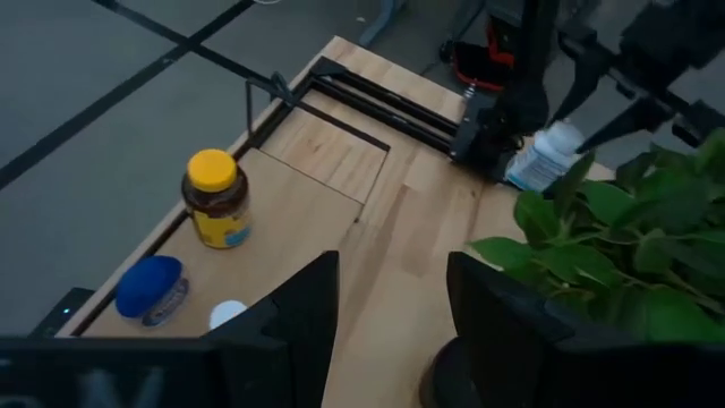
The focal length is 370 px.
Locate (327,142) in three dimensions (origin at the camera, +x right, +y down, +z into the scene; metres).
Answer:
(-0.068, -0.119, 0.672)

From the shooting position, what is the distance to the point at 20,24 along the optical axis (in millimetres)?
1717

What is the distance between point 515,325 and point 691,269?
0.170 meters

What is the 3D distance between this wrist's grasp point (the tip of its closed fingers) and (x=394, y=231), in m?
0.499

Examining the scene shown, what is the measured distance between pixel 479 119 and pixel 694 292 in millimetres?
608

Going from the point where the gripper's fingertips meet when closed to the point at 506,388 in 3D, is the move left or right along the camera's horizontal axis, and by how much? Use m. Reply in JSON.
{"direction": "right", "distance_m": 0.019}

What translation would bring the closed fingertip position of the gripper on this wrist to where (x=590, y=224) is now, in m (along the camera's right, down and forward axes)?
(0.115, -0.009, 0.092)

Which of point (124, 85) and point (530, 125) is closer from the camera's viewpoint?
point (530, 125)

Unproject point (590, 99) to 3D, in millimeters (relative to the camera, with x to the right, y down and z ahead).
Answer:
(245, -118, 395)

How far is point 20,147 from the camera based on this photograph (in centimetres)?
140.5

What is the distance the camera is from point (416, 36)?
2383 millimetres

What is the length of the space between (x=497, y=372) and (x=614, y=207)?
165mm

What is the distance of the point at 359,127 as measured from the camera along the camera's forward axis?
710mm

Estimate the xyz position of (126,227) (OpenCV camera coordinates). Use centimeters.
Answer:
(-88.0, 7.3, 134.1)

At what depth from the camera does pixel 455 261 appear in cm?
9.9

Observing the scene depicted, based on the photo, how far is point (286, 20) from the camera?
7.183 ft

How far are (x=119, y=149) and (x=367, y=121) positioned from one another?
1282 mm

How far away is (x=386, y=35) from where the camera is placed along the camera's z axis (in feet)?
7.581

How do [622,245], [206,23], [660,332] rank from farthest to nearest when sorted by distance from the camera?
1. [206,23]
2. [622,245]
3. [660,332]

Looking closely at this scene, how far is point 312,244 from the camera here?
1.677 ft

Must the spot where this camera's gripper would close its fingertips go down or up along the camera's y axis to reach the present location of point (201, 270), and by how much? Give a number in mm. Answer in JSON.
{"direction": "down", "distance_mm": 60}

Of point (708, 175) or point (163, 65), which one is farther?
point (163, 65)

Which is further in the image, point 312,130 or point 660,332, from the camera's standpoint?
point 312,130

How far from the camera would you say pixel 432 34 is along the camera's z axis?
2430 mm

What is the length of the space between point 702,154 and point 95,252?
1.569m

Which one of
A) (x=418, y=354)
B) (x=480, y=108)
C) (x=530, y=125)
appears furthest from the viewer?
(x=480, y=108)

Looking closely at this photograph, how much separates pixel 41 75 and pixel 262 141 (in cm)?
164.6
